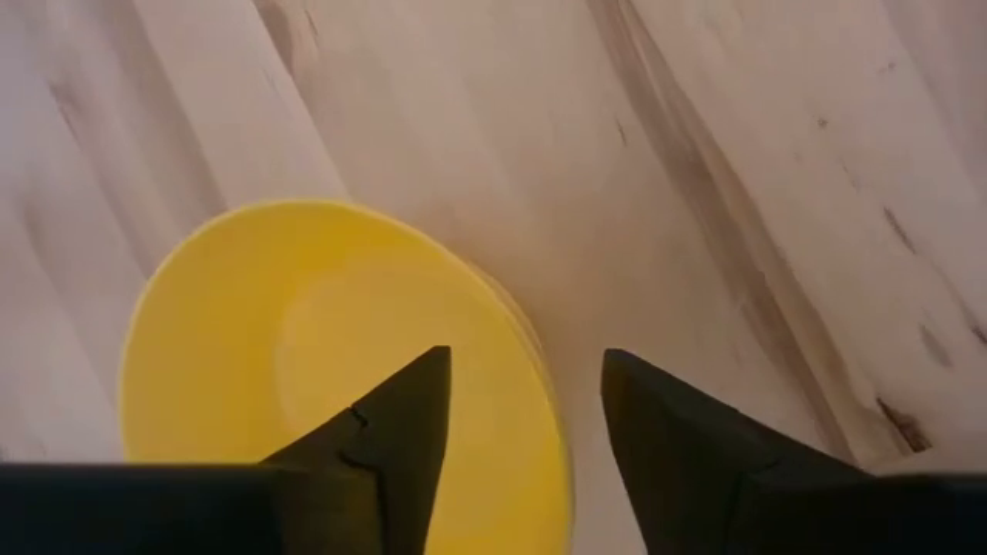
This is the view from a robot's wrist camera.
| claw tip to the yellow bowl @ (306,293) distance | 93 millimetres |
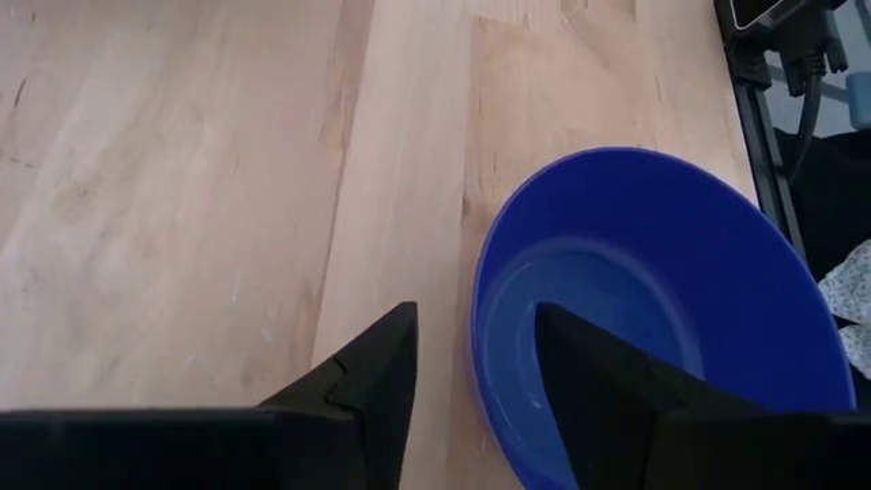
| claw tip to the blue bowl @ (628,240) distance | 105 millimetres |
